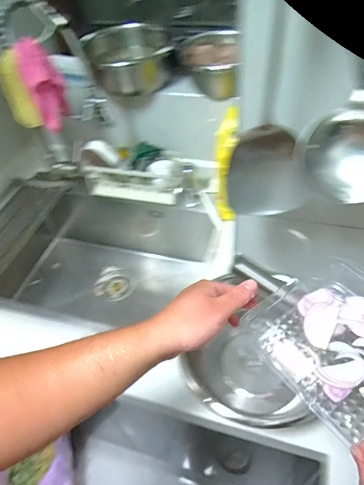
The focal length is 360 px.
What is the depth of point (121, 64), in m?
0.772
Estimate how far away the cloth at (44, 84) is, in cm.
72.1
